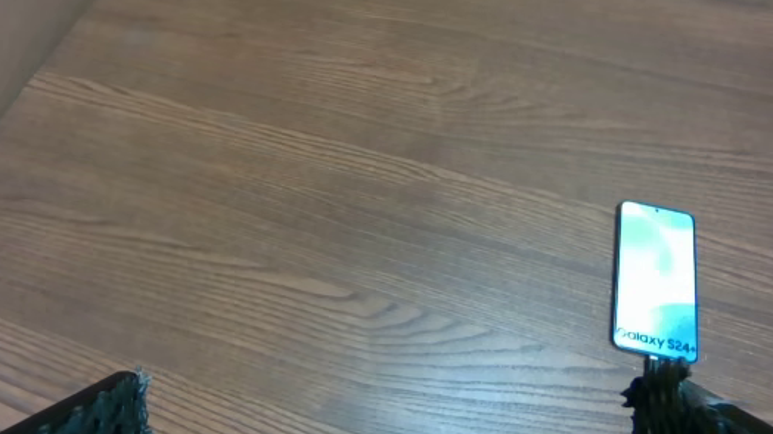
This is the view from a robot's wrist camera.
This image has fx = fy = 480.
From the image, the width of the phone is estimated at 7.9 cm.
